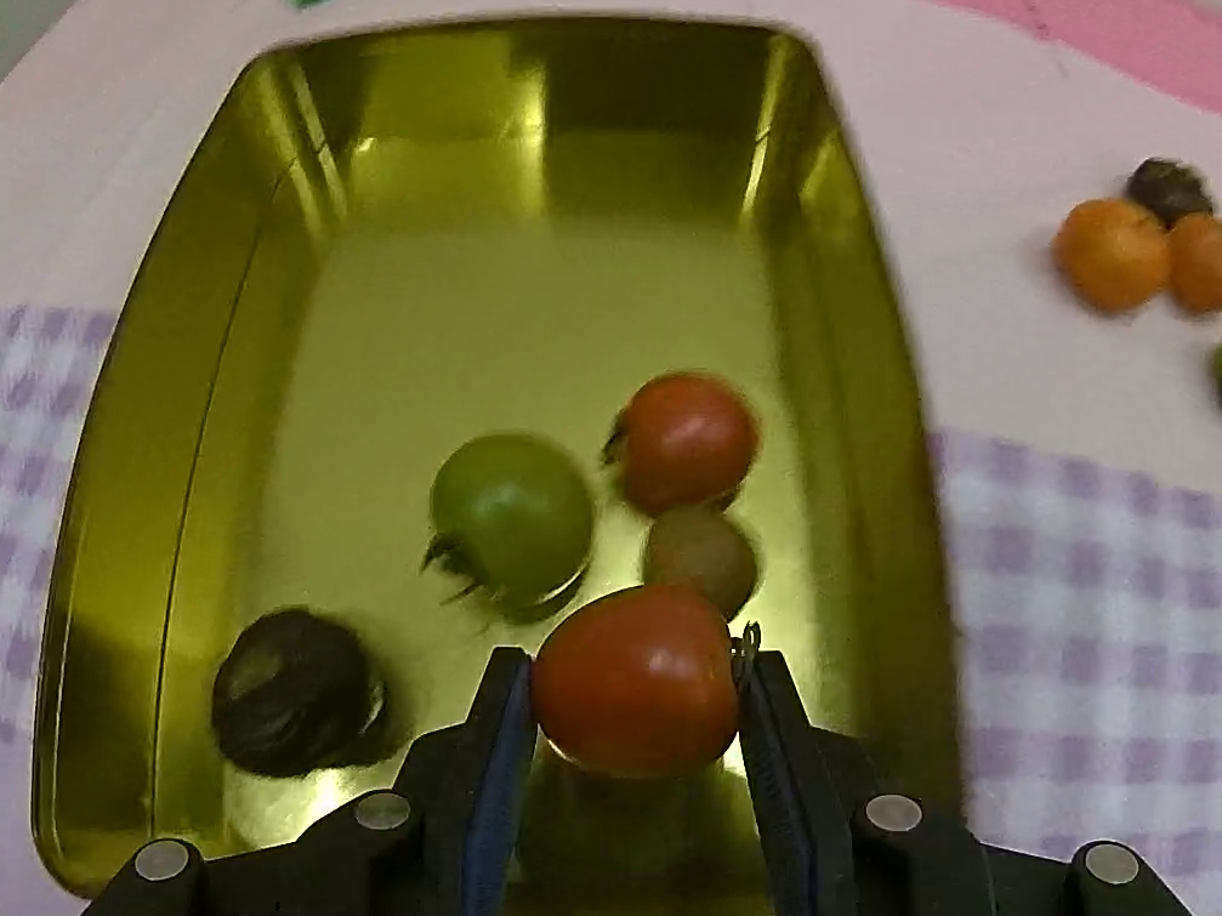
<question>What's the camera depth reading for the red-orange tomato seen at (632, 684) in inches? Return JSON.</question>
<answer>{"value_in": 4.3}</answer>
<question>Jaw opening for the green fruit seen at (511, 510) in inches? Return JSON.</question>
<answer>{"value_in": 1.4}</answer>
